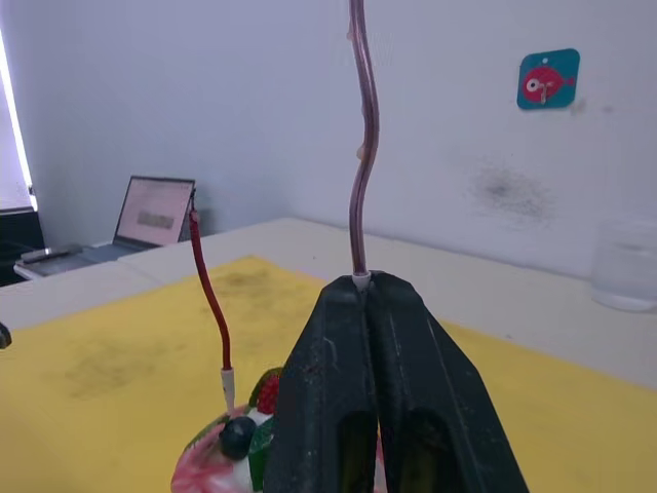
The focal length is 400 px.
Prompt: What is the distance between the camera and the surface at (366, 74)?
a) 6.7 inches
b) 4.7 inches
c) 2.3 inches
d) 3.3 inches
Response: d

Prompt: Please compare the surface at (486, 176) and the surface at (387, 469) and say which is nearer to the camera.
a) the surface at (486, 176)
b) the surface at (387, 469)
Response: b

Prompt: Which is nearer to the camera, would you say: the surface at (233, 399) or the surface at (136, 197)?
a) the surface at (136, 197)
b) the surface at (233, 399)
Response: b

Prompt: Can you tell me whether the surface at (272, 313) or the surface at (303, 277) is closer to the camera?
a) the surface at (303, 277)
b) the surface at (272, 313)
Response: b

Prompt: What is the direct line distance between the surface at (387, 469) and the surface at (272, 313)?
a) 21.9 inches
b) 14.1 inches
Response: b

